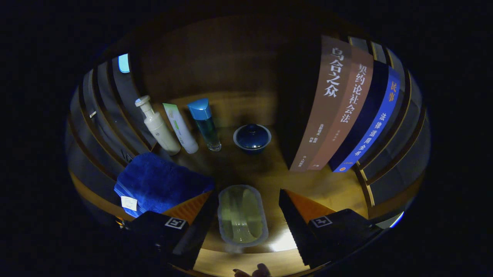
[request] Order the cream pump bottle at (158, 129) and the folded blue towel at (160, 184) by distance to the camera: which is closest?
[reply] The folded blue towel.
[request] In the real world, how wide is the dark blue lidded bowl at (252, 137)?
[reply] 3.0 in.
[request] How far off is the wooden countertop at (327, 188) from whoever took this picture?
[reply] 7.8 in.
